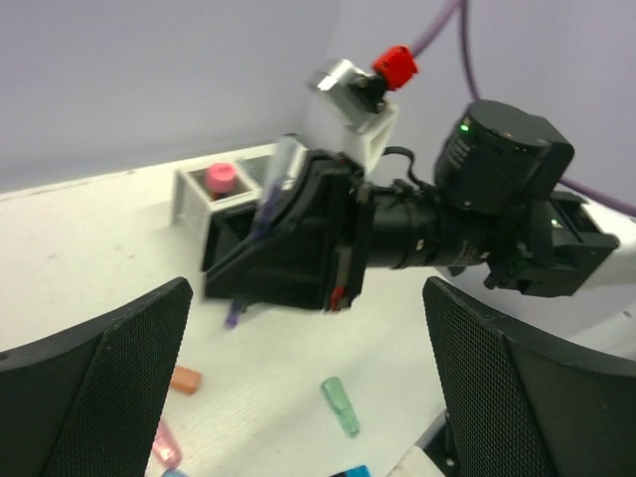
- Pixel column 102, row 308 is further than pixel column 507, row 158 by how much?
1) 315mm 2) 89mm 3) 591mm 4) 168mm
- 1
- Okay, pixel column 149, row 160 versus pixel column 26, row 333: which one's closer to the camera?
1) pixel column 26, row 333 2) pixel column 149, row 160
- 1
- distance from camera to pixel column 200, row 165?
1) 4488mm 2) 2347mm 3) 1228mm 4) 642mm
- 4
